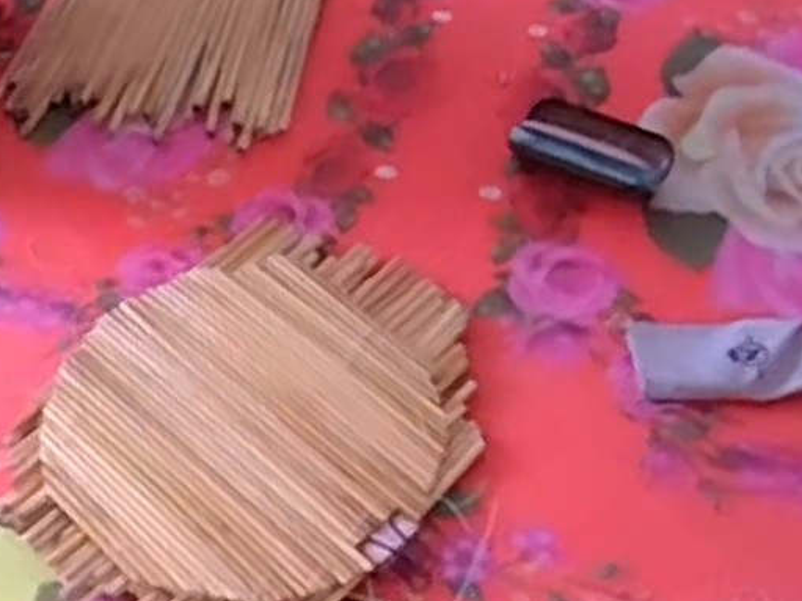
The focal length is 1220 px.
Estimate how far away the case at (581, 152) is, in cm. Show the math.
Edges: (516, 123), (669, 173)
True span ~ 16.5 cm
Span in pixels = sqrt((669 - 516)**2 + (173 - 123)**2) = 161 px
Distance from the camera = focal length * true span / span in pixels = 1220 * 16.5 / 161 = 125.0 cm
